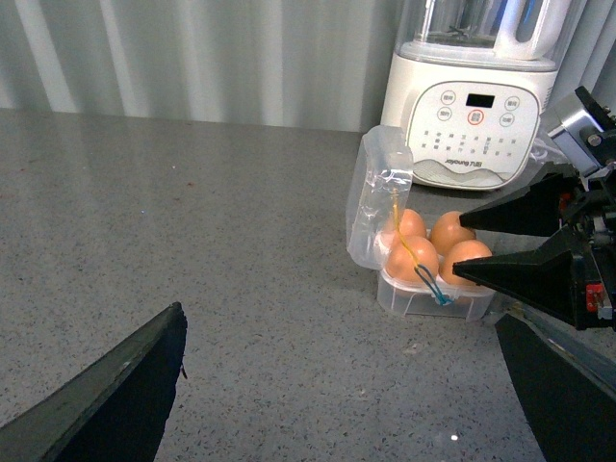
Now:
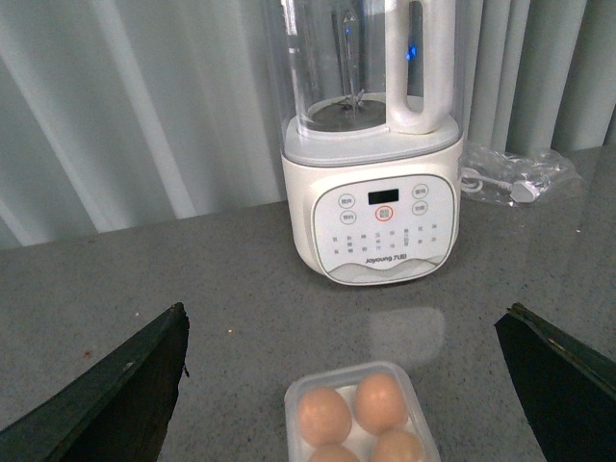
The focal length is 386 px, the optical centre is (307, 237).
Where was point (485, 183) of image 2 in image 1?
[549, 152]
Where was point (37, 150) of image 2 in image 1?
[168, 29]
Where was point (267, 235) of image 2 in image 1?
[346, 148]
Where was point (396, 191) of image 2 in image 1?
[492, 97]
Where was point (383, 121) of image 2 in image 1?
[491, 46]
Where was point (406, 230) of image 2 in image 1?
[489, 139]
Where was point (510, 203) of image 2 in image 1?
hidden
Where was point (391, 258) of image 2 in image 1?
[468, 163]
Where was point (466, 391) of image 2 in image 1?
hidden
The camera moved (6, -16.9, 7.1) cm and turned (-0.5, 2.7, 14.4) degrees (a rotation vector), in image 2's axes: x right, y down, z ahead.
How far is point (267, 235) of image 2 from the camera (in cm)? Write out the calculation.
In image 1: (346, 148)
Lens distortion: small
With the camera's turn undone = (346, 148) rotated by (0.5, -2.7, -14.4) degrees = (304, 140)
Disparity in y = 140 − 235 = -95 px
Pixels from centre = 140 − 237 = -97 px
Depth = (focal length × move down − pixels from centre × move ahead) ÷ disparity = (386 × (-16.9) − (-97) × 7.1) ÷ (-95) = (-6523.4 − (-688.7)) ÷ (-95) = -5834.7 ÷ (-95) = 61.4 cm
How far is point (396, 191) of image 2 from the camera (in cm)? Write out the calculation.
In image 1: (492, 97)
Lens distortion: small
With the camera's turn undone = (492, 97) rotated by (0.5, -2.7, -14.4) degrees = (431, 57)
Disparity in y = 57 − 191 = -134 px
Pixels from centre = 57 − 237 = -180 px
Depth = (focal length × move down − pixels from centre × move ahead) ÷ disparity = (386 × (-16.9) − (-180) × 7.1) ÷ (-134) = (-6523.4 − (-1278)) ÷ (-134) = -5245.4 ÷ (-134) = 39.1 cm
